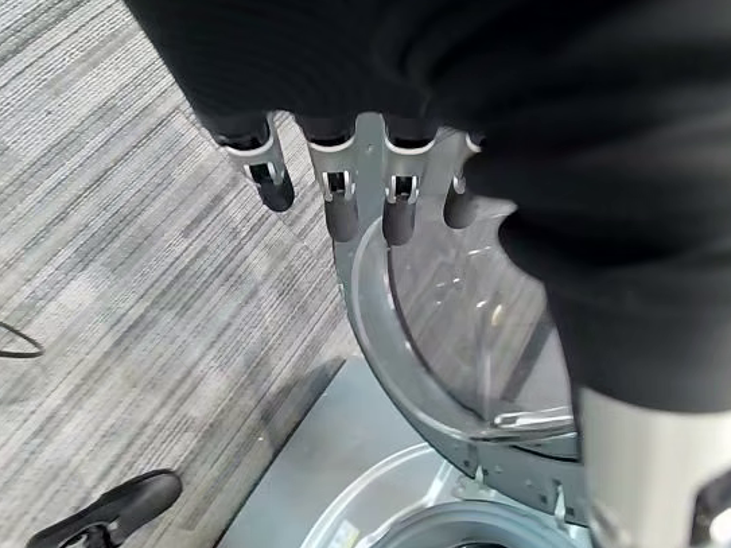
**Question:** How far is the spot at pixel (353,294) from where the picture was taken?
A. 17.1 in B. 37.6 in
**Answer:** A. 17.1 in

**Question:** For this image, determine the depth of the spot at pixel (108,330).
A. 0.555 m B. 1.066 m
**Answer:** A. 0.555 m

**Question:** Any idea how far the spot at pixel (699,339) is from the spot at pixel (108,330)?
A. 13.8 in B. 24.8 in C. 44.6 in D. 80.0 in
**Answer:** B. 24.8 in

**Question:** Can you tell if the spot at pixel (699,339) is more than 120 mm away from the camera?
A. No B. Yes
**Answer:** A. No

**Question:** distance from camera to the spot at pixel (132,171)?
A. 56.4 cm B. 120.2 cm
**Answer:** A. 56.4 cm

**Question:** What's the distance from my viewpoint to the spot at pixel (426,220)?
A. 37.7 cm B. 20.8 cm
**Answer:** A. 37.7 cm

